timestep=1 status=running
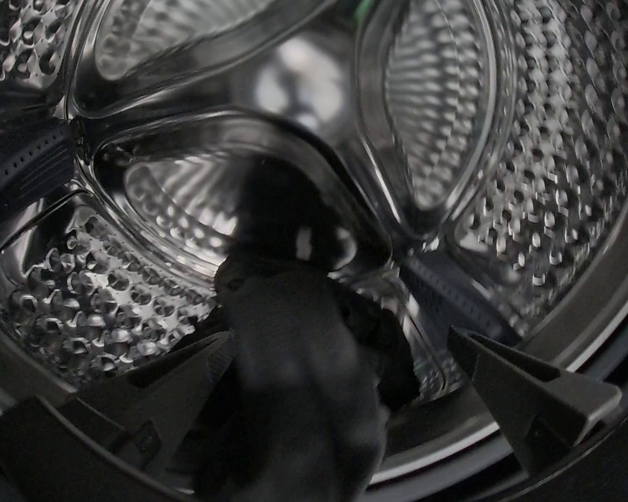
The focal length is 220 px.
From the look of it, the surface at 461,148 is nine inches from the camera.
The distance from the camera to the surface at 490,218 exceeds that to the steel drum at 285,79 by three inches.
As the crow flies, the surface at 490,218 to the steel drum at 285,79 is eleven inches.
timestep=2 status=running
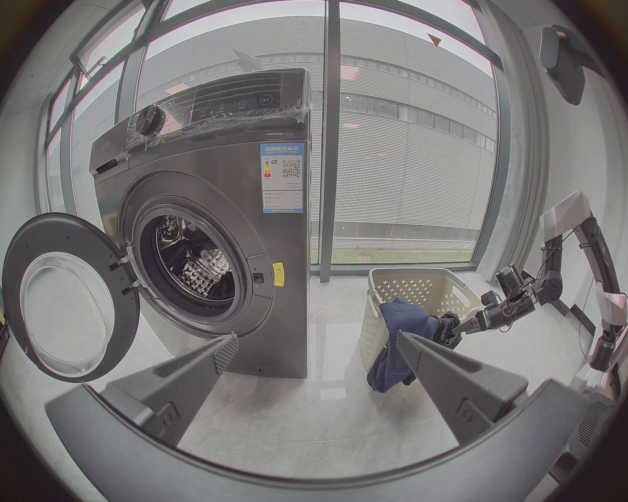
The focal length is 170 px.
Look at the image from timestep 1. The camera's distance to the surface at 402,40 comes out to five inches.
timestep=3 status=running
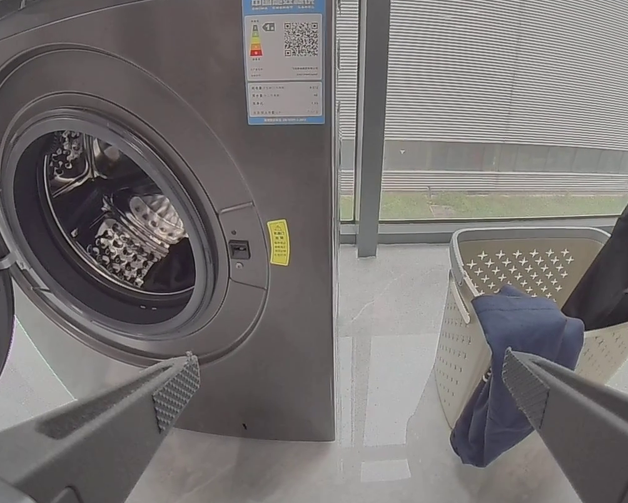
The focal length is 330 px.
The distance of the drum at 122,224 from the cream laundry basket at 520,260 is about thirty-four inches.
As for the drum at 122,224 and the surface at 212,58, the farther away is the drum at 122,224.
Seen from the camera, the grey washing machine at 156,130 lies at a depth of eleven inches.
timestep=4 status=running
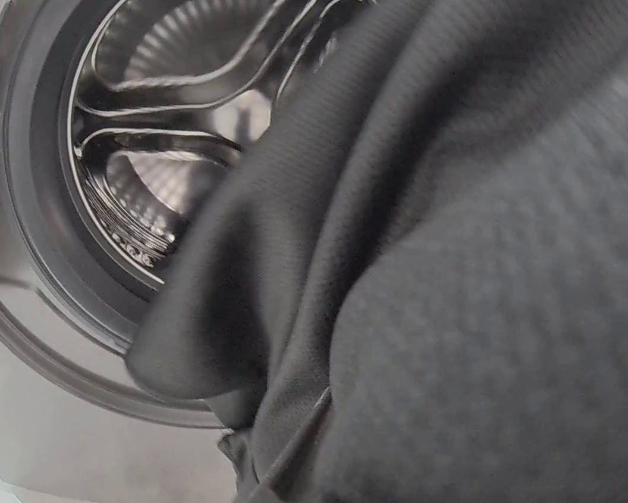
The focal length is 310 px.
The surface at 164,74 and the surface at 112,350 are thirteen inches apart.
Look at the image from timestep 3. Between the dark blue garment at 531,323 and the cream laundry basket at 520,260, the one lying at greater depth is the cream laundry basket.
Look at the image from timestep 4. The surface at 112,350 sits eight inches from the camera.
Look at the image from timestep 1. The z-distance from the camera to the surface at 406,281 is ten inches.
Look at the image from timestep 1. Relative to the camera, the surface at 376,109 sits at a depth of six inches.
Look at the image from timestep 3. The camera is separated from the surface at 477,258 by twenty-four inches.
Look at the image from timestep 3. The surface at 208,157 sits eleven inches from the camera.
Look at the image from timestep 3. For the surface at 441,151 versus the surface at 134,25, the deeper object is the surface at 441,151.
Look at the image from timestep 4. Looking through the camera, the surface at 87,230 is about eight inches away.
